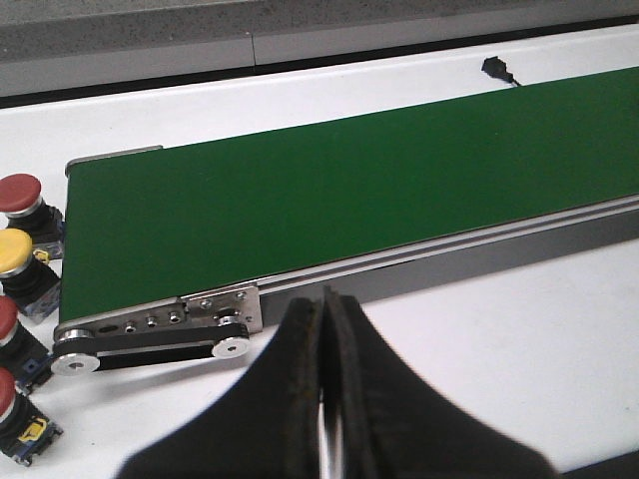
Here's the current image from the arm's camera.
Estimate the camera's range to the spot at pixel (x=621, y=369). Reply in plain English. The spot at pixel (x=621, y=369) has a depth from the camera of 37.2cm.
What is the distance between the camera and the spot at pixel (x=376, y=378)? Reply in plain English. Looking through the camera, the spot at pixel (x=376, y=378) is about 8.1cm away.
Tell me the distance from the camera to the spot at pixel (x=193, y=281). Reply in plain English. The camera is separated from the spot at pixel (x=193, y=281) by 33.6cm.
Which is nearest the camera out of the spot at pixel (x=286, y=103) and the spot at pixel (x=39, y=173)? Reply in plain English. Of the spot at pixel (x=286, y=103) and the spot at pixel (x=39, y=173), the shallower in depth is the spot at pixel (x=39, y=173).
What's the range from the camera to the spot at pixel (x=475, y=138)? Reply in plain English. The distance between the camera and the spot at pixel (x=475, y=138) comes out to 43.0cm.
